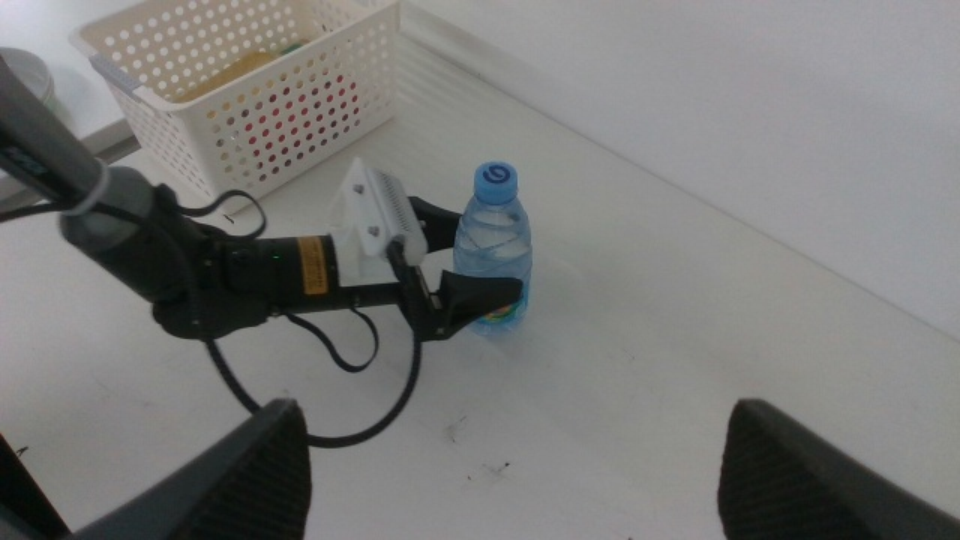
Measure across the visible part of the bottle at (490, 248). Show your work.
Actual size: about 5.9 cm
Edges: (453, 248), (531, 248)
Size in pixels = 531 - 453 = 78 px
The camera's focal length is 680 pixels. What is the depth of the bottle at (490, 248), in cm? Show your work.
Depth = focal length * actual size / size in pixels = 680 * 5.9 / 78 = 51.4 cm
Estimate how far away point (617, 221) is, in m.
0.687
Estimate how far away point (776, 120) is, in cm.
60.4
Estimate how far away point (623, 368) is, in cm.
57.5
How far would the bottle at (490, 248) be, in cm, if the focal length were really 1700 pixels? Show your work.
Depth = focal length * actual size / size in pixels = 1700 * 5.9 / 78 = 128.6 cm
